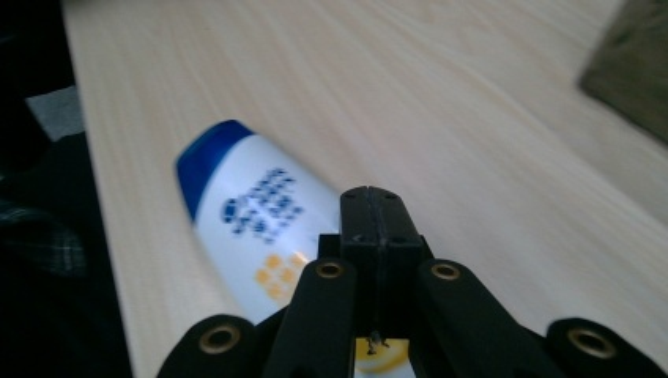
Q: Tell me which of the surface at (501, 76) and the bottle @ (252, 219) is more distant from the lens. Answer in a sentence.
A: Comparing how far the surface at (501, 76) and the bottle @ (252, 219) are from the camera, the farther is the surface at (501, 76).
